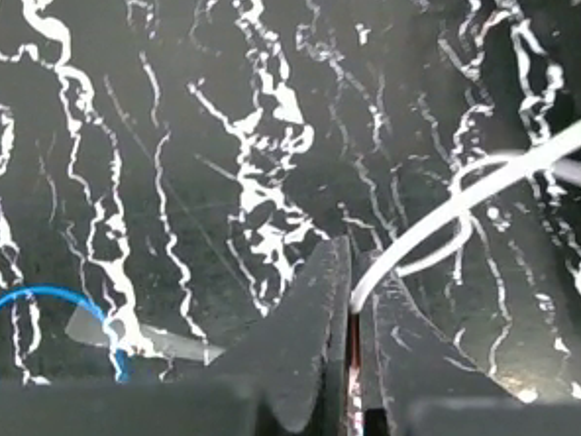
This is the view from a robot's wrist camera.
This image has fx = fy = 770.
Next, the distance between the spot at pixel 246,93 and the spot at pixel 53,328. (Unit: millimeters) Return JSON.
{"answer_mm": 195}
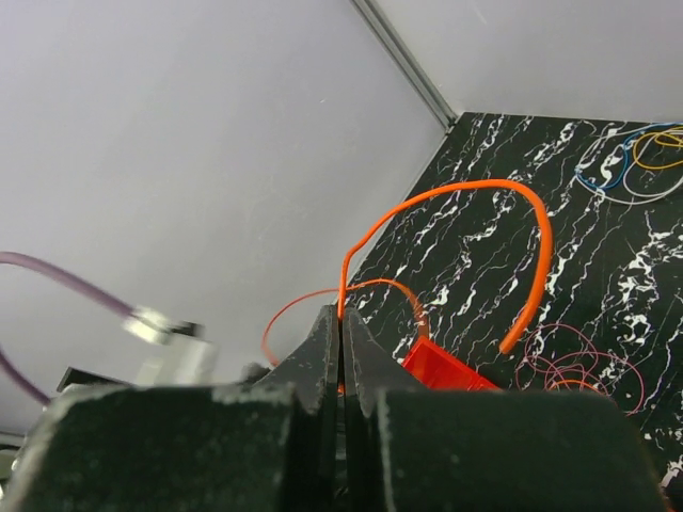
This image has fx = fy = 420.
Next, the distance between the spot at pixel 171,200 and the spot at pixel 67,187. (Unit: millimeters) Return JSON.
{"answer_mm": 158}
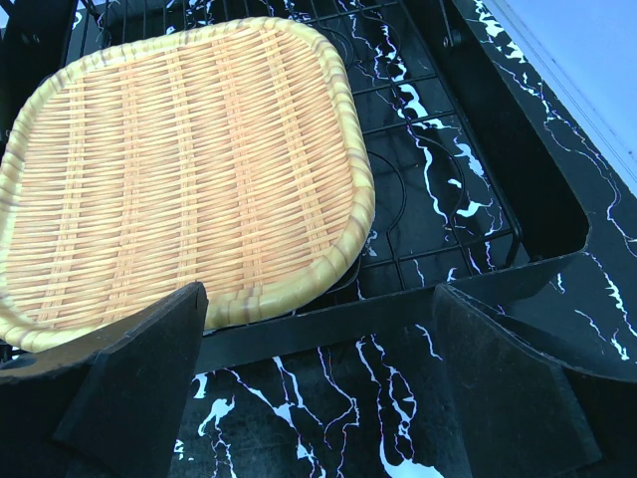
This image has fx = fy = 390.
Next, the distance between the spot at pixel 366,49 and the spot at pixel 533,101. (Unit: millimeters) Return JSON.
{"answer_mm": 135}
